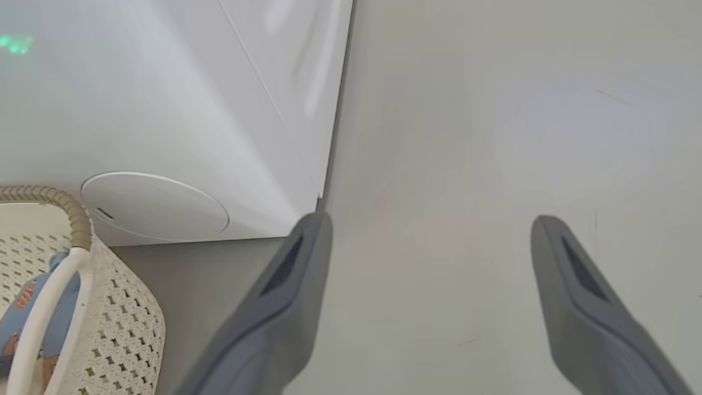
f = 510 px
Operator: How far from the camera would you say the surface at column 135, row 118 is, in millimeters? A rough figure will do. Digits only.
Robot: 317
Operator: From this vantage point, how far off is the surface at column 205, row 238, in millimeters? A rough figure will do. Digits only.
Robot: 454
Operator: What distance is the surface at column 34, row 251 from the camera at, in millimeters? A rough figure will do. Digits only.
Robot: 440
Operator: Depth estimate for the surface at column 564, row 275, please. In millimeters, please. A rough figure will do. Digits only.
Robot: 92
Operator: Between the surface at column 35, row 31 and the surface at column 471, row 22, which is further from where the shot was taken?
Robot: surface at column 471, row 22
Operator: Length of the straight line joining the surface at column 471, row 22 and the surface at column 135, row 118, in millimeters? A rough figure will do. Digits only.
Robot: 391
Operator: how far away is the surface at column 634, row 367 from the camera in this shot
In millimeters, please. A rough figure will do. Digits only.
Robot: 71
